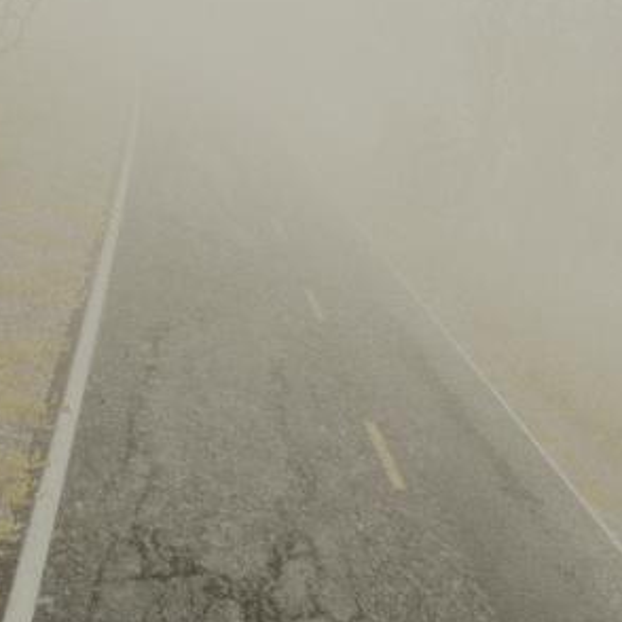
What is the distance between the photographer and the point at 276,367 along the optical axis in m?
9.38

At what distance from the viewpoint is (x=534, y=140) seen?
30.9 metres

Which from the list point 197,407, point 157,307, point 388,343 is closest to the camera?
point 197,407

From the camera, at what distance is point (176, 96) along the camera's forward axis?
33.0 m

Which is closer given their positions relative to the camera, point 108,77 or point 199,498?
point 199,498

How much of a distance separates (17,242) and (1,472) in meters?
5.79

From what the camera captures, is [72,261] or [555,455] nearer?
[72,261]

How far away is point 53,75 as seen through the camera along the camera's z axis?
24.1 meters

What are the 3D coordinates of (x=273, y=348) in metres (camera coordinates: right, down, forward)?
(-0.53, 0.61, 10.00)

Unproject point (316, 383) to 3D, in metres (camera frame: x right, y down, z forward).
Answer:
(0.08, 1.07, 9.38)

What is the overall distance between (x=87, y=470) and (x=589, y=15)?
98.5 feet

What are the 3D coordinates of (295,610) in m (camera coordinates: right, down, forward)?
(-0.13, 2.40, 5.06)

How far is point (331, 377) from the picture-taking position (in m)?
9.79

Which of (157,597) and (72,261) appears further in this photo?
(72,261)

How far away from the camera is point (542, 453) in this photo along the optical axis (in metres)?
10.7

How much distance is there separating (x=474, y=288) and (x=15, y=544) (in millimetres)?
16468

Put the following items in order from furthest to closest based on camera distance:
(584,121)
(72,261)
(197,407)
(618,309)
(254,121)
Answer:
1. (254,121)
2. (584,121)
3. (618,309)
4. (72,261)
5. (197,407)

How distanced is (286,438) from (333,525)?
1496 mm

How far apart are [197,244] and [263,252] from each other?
65.9 inches

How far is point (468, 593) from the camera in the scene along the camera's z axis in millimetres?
6118
